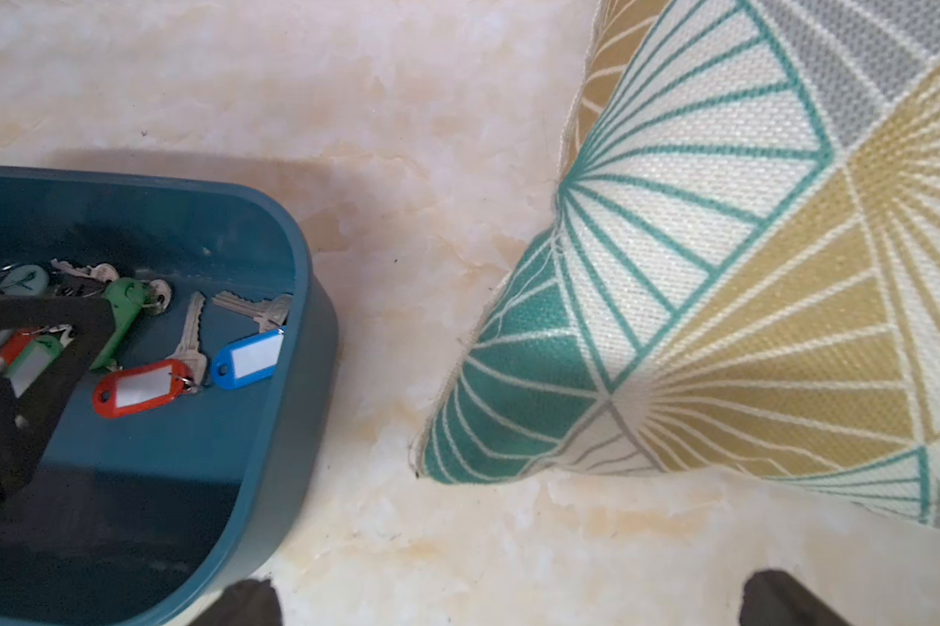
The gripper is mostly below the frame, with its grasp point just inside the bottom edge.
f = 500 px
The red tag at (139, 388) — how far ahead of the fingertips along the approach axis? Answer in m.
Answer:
0.148 metres along the approach axis.
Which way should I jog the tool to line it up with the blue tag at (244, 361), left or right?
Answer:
The blue tag at (244, 361)? left.
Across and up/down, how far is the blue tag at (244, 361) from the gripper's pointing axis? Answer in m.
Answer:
Go 0.133 metres to the left and 0.038 metres down.
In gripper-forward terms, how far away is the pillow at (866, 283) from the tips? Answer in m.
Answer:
About 0.048 metres along the axis.
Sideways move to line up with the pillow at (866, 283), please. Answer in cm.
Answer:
About 8.4 centimetres to the right.
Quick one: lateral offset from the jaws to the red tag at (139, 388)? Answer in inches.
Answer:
Approximately 7.3 inches to the left.
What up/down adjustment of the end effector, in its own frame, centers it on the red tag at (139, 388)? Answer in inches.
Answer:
The gripper's vertical error to the red tag at (139, 388), expressed in its own frame, is 1.9 inches down.
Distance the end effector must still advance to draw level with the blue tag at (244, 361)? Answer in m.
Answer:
Something like 0.156 metres.
